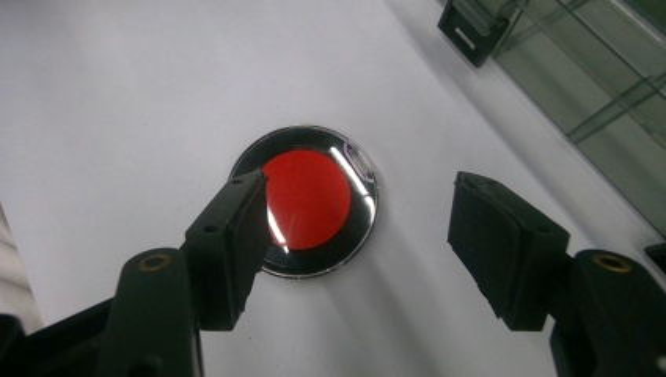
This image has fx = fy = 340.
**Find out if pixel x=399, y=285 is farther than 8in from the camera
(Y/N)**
N

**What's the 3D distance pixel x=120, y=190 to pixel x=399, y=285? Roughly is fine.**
Approx. 5in

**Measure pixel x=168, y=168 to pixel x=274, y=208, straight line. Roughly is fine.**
Approx. 2in

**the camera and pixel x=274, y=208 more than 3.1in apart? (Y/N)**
Y

